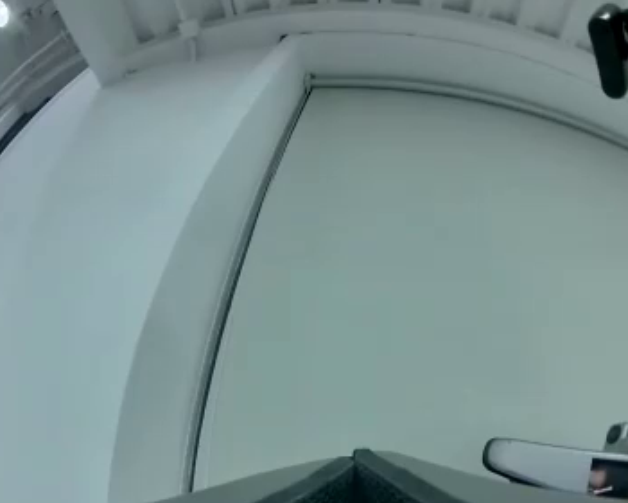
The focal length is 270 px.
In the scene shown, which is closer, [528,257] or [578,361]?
[578,361]

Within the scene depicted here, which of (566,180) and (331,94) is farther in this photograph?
(331,94)

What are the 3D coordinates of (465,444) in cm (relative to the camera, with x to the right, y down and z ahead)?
(28.1, 34.7, 36.4)

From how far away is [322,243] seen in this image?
68.0cm

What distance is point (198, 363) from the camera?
0.516 m

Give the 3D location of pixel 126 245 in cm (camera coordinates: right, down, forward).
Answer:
(-37.1, -2.8, 50.3)

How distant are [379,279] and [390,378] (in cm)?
22.4

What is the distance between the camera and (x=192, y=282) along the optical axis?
52.4 cm

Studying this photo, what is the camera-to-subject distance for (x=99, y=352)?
378 millimetres

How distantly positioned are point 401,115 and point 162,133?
788 mm

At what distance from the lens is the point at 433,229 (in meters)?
0.659

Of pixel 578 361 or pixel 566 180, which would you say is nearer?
pixel 578 361

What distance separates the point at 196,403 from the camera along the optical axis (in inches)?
19.09

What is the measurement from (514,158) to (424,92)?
0.492 metres

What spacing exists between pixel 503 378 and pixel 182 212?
72.0 centimetres

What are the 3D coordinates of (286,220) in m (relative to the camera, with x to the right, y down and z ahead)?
(-0.074, -0.084, 0.742)

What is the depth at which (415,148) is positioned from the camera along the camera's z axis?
853mm

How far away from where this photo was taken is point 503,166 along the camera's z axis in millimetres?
775

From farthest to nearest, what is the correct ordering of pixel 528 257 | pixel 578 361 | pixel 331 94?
1. pixel 331 94
2. pixel 528 257
3. pixel 578 361

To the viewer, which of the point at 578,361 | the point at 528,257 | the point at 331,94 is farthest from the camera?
the point at 331,94

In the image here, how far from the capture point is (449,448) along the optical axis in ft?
1.206

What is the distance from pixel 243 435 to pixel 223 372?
141mm

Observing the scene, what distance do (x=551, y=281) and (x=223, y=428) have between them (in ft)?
2.766
